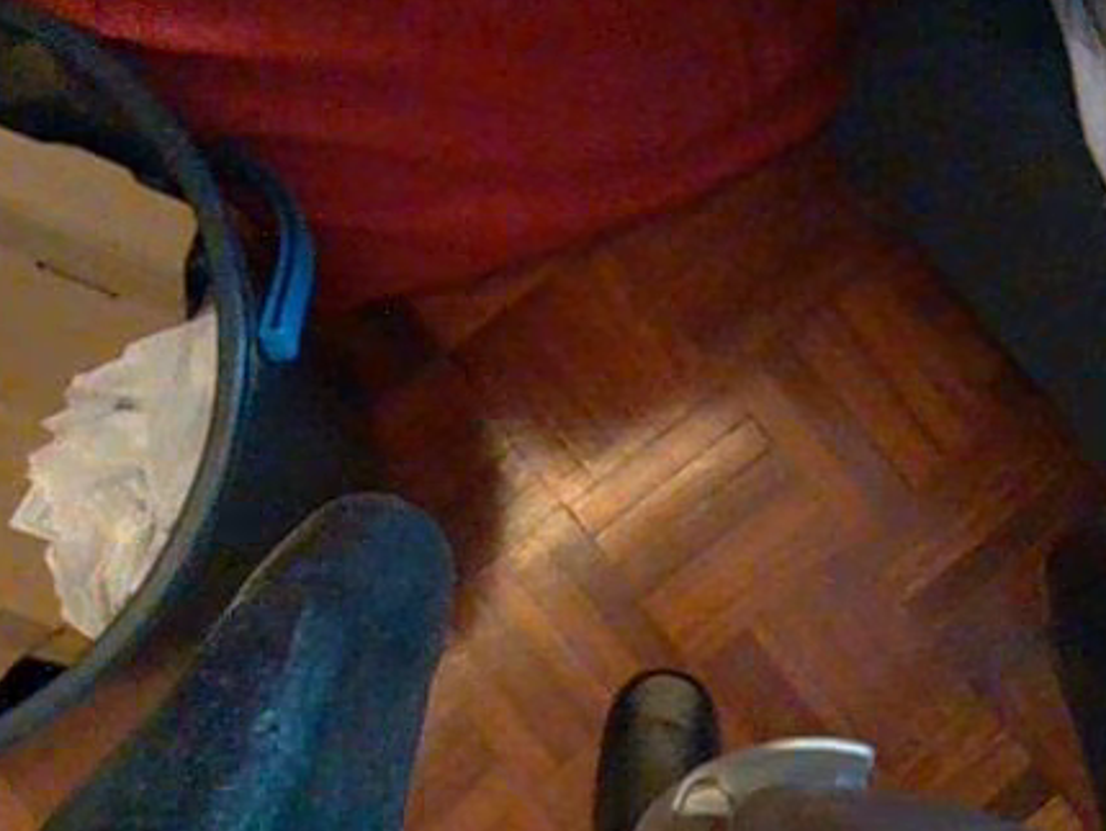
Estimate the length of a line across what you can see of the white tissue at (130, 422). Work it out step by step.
Physical size ≈ 12.9 cm
Opposite edges: (58, 592), (170, 330)
Apparent size = √((170 − 58)² + (592 − 330)²) = 285 px
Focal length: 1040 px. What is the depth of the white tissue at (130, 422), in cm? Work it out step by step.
Depth = focal length × physical size / apparent size = 1040 × 12.9 / 285 = 47.1 cm
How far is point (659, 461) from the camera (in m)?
0.638
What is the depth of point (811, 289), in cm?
64.9
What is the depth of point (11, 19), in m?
0.363
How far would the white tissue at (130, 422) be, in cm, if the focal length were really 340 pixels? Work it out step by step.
Depth = focal length × physical size / apparent size = 340 × 12.9 / 285 = 15.4 cm
